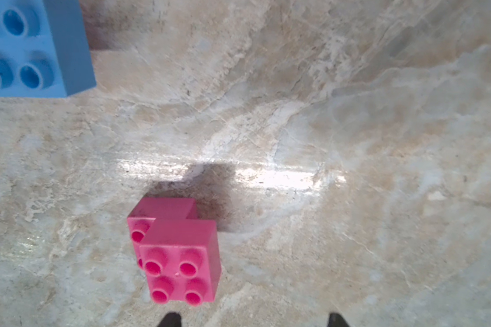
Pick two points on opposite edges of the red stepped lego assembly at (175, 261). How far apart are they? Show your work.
True size ≈ 4.9 cm
Opposite edges: (169, 197), (179, 299)
Size in pixels = √((179 - 169)² + (299 - 197)²) = 102 px
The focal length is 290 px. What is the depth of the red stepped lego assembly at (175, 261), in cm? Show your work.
Distance = focal length × true size / size in pixels = 290 × 4.9 / 102 = 13.9 cm
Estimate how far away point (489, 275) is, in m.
0.165
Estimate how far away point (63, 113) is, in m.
0.153
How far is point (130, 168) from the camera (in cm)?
16.2
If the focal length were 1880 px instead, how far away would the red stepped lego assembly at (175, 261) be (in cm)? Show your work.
Distance = focal length × true size / size in pixels = 1880 × 4.9 / 102 = 90.3 cm
